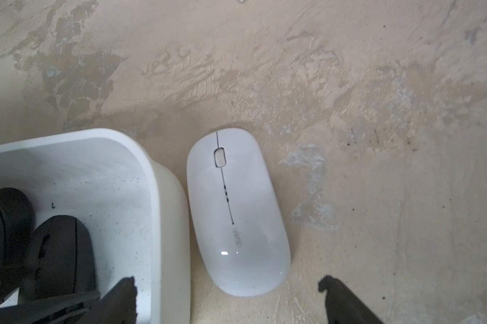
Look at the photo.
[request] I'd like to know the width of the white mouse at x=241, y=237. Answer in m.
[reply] 0.057
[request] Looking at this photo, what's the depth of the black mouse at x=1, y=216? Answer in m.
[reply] 0.210
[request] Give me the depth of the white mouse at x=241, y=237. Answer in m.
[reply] 0.148
